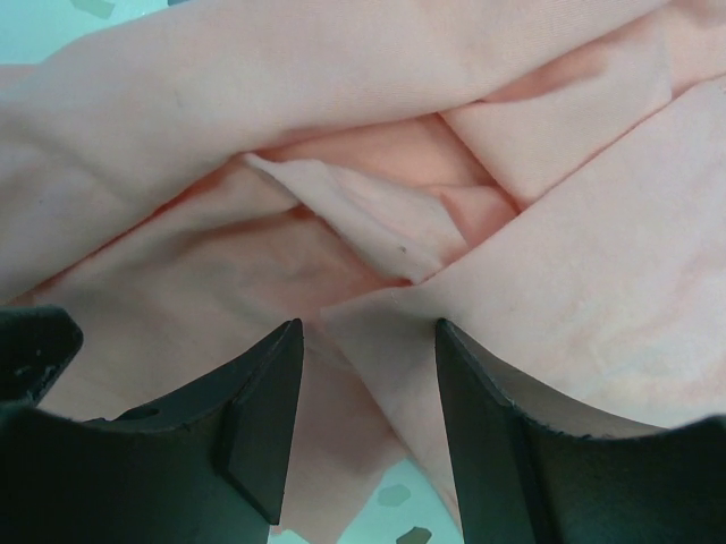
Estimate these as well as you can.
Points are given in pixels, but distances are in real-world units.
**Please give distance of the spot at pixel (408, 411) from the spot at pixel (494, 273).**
It's about 6.3 cm.

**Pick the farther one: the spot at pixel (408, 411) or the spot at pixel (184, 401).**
My answer is the spot at pixel (408, 411).

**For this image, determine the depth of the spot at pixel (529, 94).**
14.8 cm, roughly.

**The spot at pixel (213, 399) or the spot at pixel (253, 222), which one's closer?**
Pretty sure it's the spot at pixel (213, 399).

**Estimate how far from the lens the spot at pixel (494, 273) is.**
Close to 13.9 cm.

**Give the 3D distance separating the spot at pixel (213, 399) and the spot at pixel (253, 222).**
Somewhere around 9.1 cm.

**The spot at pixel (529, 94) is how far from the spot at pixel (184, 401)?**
Roughly 13.8 cm in a straight line.

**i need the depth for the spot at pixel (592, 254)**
15.2 cm or so.

